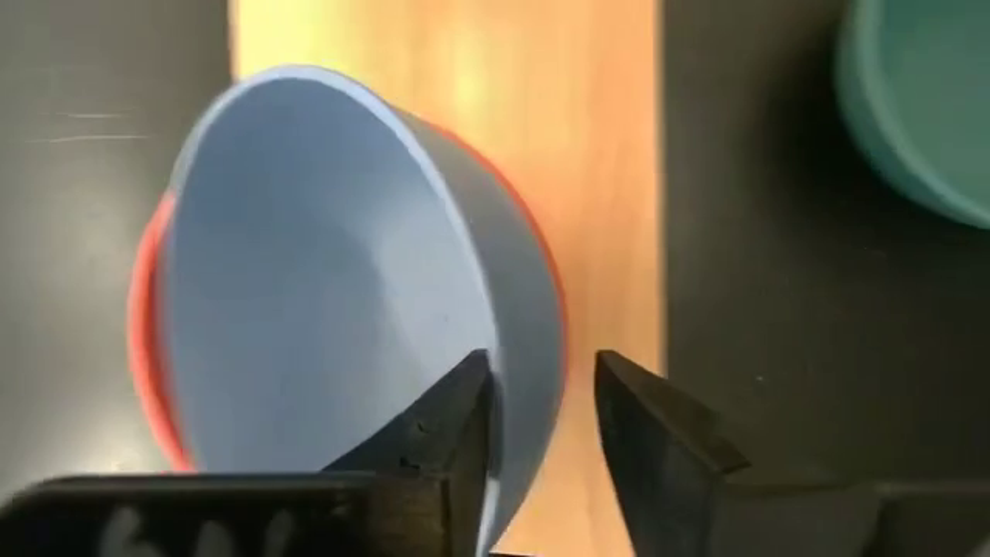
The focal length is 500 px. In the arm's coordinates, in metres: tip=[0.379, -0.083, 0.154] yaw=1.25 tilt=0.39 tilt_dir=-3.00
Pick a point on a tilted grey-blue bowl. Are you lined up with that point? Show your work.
Tilted grey-blue bowl: at (310, 294)
Where the gripper would land: (570, 325)
Offset right in the image ≈ -0.103 m
Offset up in the image ≈ 0.014 m
Image right, in the arm's axes = (cos(yaw), sin(yaw)) = (cos(1.25), sin(1.25)) = (0.315, 0.949)
Image up, in the arm's axes = (-sin(yaw), cos(yaw)) = (-0.949, 0.315)
Move = offset right × image right + offset up × image up = -0.103 × (0.315, 0.949) + 0.014 × (-0.949, 0.315) = (-0.046, -0.093) m
Target = tip + move = (0.379, -0.083) + (-0.046, -0.093) = (0.333, -0.176) m
Length of the move = √((-0.046)² + (-0.093)²) = 0.104 m
Lined up (within 0.02 m)? 0.104 ≥ 0.02, so no
